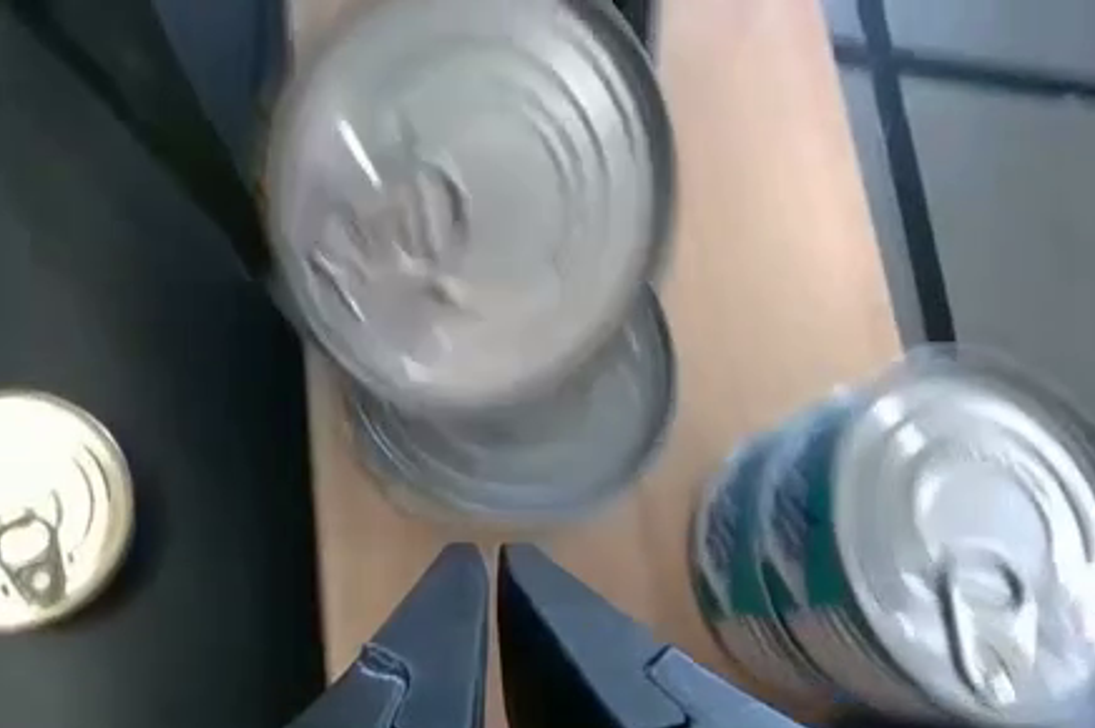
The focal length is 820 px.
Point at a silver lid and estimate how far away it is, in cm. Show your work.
Location: (6, 518)
Endpoints: (2, 392), (2, 631)
Apparent span = 631 − 392 = 239 px
Actual span ≈ 8.7 cm
Distance = focal length × actual span / apparent span = 820 × 8.7 / 239 = 29.8 cm
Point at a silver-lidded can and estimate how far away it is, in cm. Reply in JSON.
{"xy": [965, 566], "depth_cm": 19.3}
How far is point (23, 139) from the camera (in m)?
0.375
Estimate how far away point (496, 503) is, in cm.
19.4
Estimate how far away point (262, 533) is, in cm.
35.7
